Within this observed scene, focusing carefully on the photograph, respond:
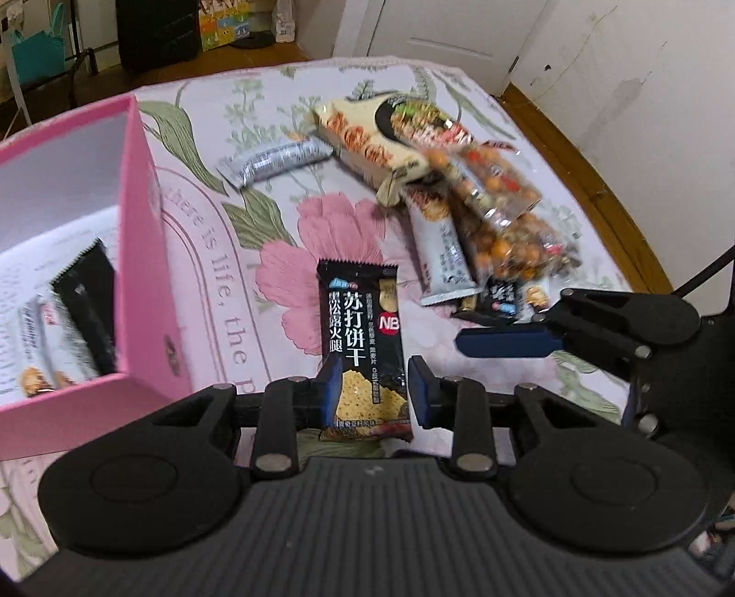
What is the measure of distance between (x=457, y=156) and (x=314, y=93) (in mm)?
232

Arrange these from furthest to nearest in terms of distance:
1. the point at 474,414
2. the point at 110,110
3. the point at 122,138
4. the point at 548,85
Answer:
the point at 548,85
the point at 122,138
the point at 110,110
the point at 474,414

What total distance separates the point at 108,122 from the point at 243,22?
5.276ft

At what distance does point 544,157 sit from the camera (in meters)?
1.445

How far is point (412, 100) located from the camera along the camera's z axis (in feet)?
1.134

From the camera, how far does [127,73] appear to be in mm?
1005

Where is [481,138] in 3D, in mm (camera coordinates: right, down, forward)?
(147, -196, 418)

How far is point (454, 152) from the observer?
0.286 metres

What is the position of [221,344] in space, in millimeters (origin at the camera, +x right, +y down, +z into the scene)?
(-104, 41, 218)

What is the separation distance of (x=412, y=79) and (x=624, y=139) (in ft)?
4.206

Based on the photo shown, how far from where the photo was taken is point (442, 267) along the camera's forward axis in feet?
0.865

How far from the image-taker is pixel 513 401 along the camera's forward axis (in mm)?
95

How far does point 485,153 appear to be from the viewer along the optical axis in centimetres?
30.3

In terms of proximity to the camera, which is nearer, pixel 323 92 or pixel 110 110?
pixel 110 110

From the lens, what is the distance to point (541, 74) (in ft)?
4.449

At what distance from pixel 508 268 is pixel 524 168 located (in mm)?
224

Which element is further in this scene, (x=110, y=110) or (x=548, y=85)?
(x=548, y=85)
